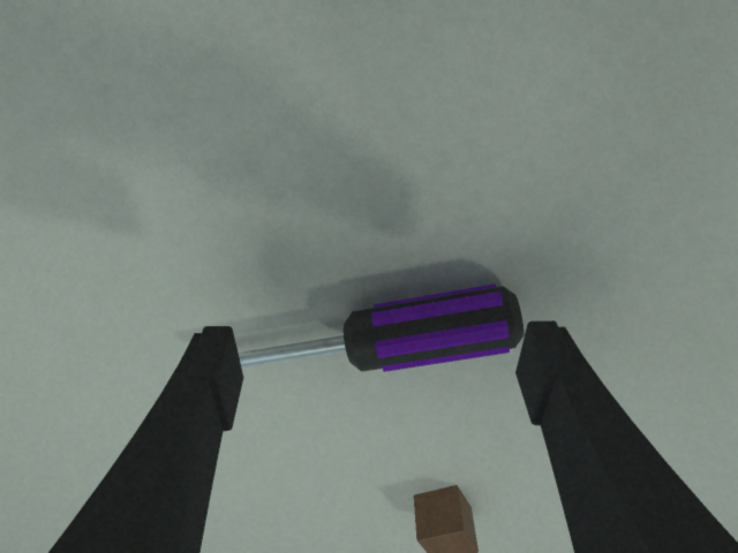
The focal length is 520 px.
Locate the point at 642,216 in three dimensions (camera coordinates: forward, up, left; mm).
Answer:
(150, 18, -79)

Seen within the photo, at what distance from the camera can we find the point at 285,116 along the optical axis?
13.2 cm

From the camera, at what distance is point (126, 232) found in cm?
15.4

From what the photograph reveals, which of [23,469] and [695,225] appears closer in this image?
[695,225]

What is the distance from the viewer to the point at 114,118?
0.132 metres

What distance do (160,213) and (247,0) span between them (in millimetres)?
64

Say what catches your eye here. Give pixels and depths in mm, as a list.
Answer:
- screwdriver (416, 332): 154 mm
- block (444, 522): 227 mm

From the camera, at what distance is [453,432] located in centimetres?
21.4

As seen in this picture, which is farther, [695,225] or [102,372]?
[102,372]

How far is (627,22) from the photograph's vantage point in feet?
0.390

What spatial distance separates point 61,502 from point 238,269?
0.570ft

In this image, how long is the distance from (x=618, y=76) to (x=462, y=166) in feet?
0.139

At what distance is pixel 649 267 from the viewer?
162mm

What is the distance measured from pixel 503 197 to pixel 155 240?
4.05 inches

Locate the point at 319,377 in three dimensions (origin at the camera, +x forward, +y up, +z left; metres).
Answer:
(0.193, -0.037, 0.018)

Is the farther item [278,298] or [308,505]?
[308,505]

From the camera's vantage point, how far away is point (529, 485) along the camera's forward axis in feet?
0.781

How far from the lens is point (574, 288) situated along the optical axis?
167 millimetres
